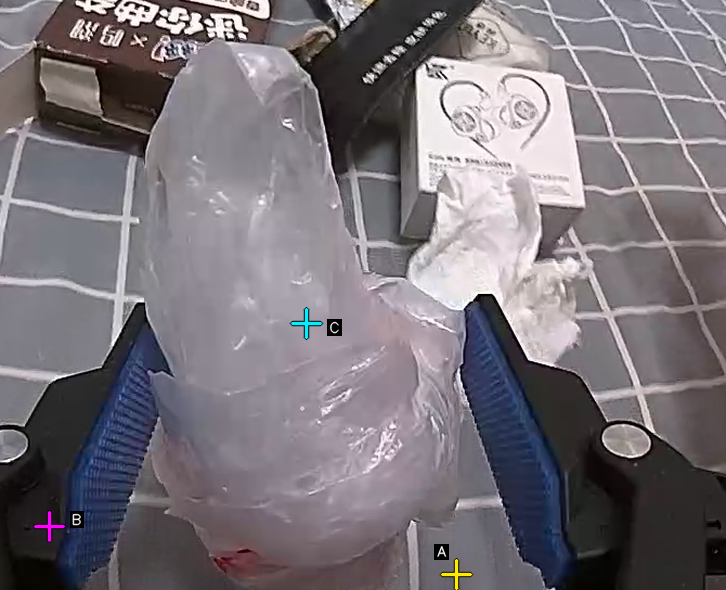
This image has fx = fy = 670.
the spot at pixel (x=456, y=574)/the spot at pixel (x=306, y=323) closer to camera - The spot at pixel (x=306, y=323)
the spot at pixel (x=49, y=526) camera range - 6.8 cm
